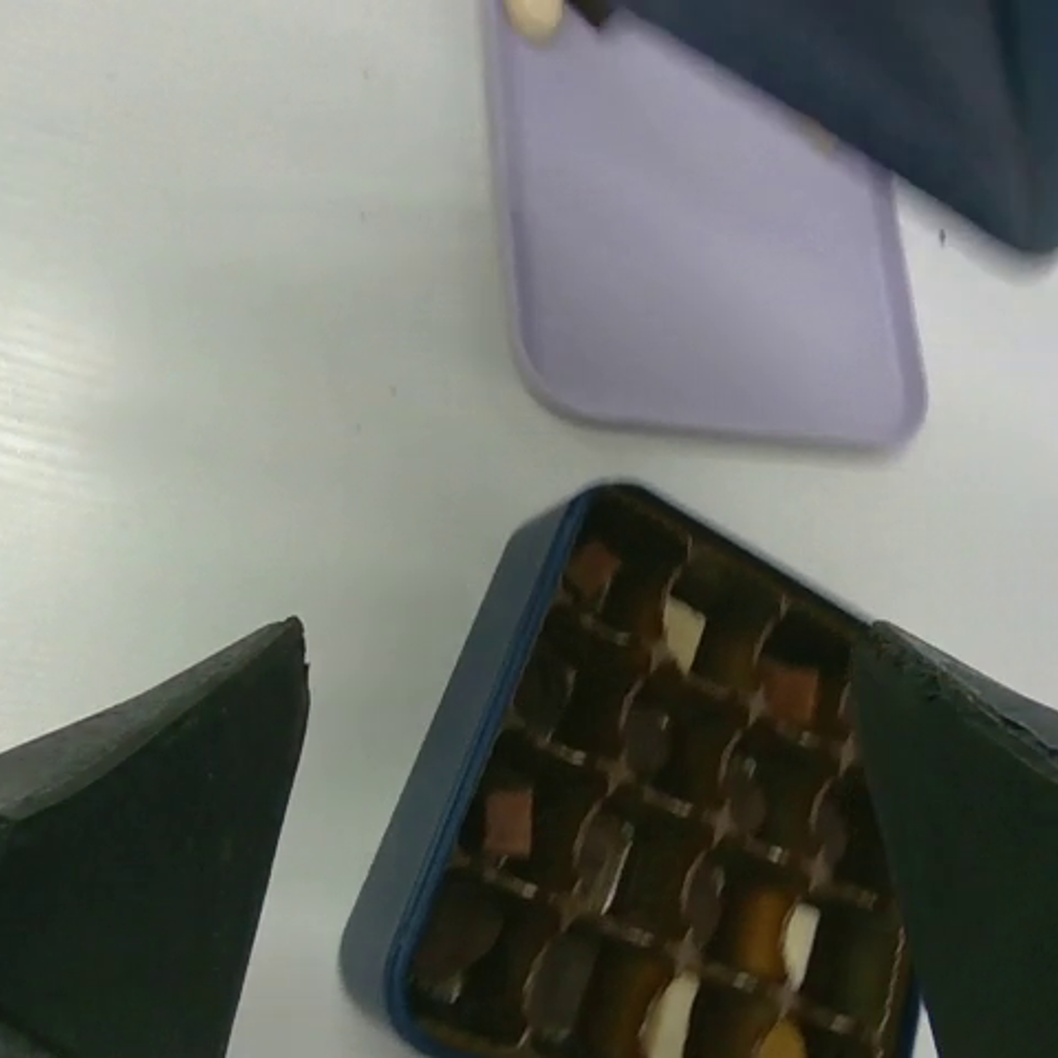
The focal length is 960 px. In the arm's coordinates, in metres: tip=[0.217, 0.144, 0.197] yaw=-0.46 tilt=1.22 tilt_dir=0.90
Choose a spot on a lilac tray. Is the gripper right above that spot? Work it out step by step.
Lilac tray: pixel (697, 230)
Going straight down, the gripper lands at: (302, 723)
Gap right in the image: about 0.159 m
Gap up in the image: about 0.226 m
Image right, in the arm's axes = (cos(yaw), sin(yaw)) = (cos(-0.46), sin(-0.46)) = (0.896, -0.444)
Image up, in the arm's axes = (-sin(yaw), cos(yaw)) = (0.444, 0.896)
Move = gap right * image right + gap up * image up = 0.159 * (0.896, -0.444) + 0.226 * (0.444, 0.896) = (0.243, 0.132) m
New position = tip + move = (0.217, 0.144) + (0.243, 0.132) = (0.460, 0.276) m
Length of the move = sqrt(0.243^2 + 0.132^2) = 0.277 m
Lined up (within 0.02 m)? 0.277 >= 0.02, so no
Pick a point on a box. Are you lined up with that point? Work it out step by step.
Box: pixel (627, 902)
Going straight down, the gripper lands at: (302, 723)
Gap right in the image: about 0.105 m
Gap up in the image: about -0.057 m
Image right, in the arm's axes = (cos(yaw), sin(yaw)) = (cos(-0.46), sin(-0.46)) = (0.896, -0.444)
Image up, in the arm's axes = (-sin(yaw), cos(yaw)) = (0.444, 0.896)
Move = gap right * image right + gap up * image up = 0.105 * (0.896, -0.444) + (-0.057) * (0.444, 0.896) = (0.069, -0.098) m
New position = tip + move = (0.217, 0.144) + (0.069, -0.098) = (0.286, 0.046) m
Length of the move = sqrt(0.069^2 + (-0.098)^2) = 0.120 m
Lined up (within 0.02 m)? 0.120 >= 0.02, so no
